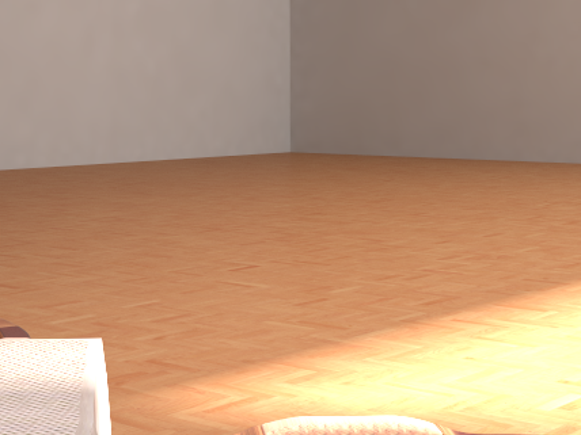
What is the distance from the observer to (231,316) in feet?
16.8

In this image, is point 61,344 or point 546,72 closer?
point 61,344

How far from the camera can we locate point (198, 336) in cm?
470

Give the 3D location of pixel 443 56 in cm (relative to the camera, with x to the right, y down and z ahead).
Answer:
(216, -231, 1732)

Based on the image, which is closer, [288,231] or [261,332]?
[261,332]

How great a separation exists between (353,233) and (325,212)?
1460 millimetres

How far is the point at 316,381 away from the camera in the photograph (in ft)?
13.2

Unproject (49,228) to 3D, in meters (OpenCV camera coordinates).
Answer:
(-1.68, 0.08, 8.32)

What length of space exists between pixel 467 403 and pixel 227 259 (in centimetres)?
321

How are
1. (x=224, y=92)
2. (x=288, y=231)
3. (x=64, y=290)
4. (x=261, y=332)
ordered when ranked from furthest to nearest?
(x=224, y=92)
(x=288, y=231)
(x=64, y=290)
(x=261, y=332)

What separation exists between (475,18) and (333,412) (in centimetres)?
1395

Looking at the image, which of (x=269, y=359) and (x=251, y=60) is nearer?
(x=269, y=359)

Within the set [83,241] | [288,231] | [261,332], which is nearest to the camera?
[261,332]

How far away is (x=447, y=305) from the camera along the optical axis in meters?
5.47

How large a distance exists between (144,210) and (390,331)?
5020 millimetres

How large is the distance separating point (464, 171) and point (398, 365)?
10492 millimetres

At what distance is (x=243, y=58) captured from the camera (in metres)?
18.1

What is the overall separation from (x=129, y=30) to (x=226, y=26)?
2.01m

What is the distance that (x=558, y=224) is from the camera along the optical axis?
8.84 meters

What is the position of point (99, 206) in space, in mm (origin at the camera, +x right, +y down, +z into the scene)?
(-1584, -87, 9936)

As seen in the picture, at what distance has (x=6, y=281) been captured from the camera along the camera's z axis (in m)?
5.99

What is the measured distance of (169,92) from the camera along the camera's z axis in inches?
664

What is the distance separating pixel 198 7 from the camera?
17215 millimetres
